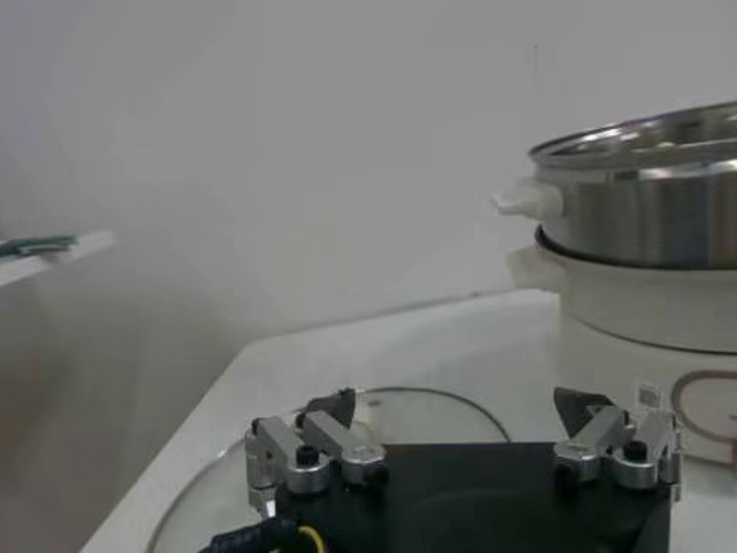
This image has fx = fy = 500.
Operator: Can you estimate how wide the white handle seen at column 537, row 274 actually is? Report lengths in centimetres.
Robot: 3.3 centimetres
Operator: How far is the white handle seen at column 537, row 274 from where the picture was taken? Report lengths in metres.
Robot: 0.398 metres
